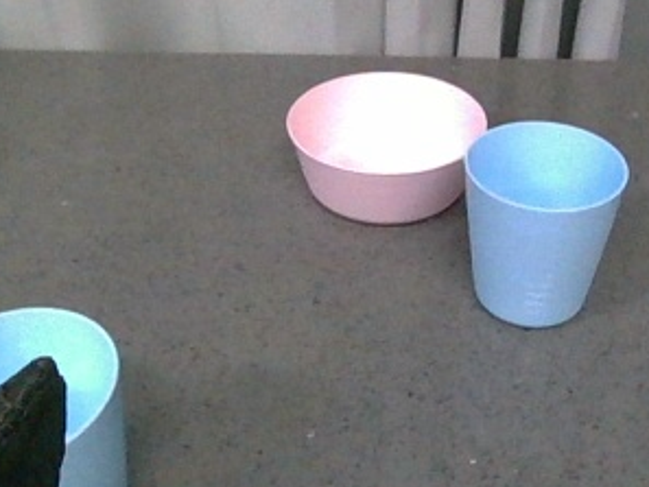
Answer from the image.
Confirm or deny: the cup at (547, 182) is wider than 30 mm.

yes

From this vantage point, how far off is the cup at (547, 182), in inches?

18

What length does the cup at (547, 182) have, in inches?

4

